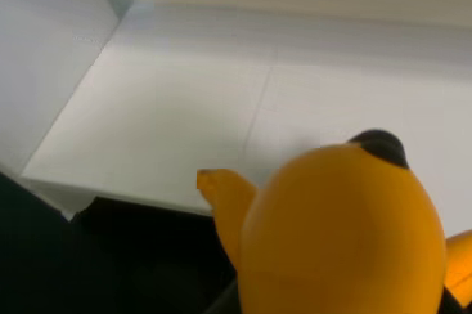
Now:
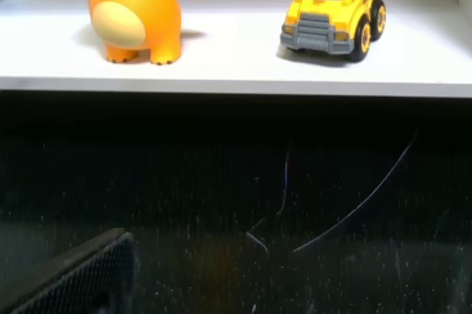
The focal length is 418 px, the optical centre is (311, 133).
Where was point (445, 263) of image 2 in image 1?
out of view
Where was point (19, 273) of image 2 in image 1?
out of view
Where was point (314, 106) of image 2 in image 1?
out of view
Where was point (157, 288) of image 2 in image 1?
out of view
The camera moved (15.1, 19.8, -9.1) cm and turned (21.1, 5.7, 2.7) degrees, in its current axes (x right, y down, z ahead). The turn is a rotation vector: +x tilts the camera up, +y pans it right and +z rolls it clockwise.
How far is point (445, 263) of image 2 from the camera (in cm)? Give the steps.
Same point in image 1: out of view, so can't triangulate
Depth by eye ≈ 28.2 cm
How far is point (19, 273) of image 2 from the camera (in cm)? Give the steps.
Same point in image 1: out of view, so can't triangulate
Depth by eye ≈ 28.6 cm
